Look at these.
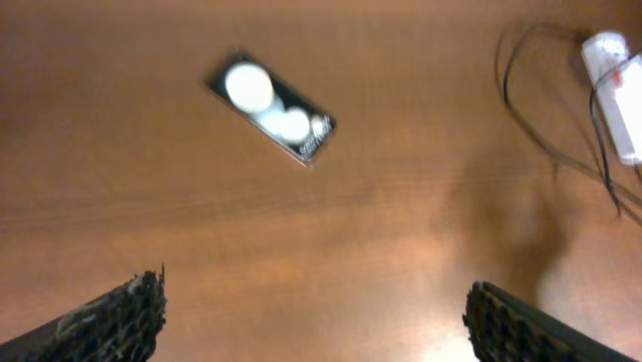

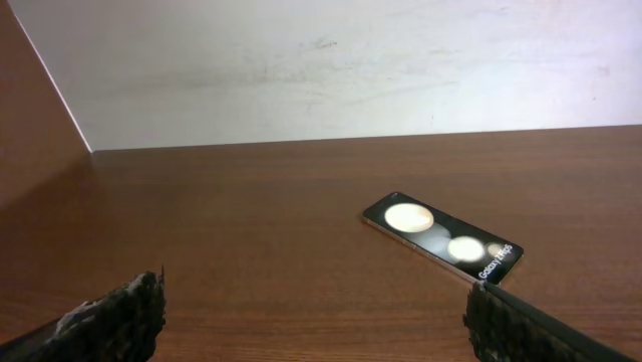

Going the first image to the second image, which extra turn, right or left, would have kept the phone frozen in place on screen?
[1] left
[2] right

2

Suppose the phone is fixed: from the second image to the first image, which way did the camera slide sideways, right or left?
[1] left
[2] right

2

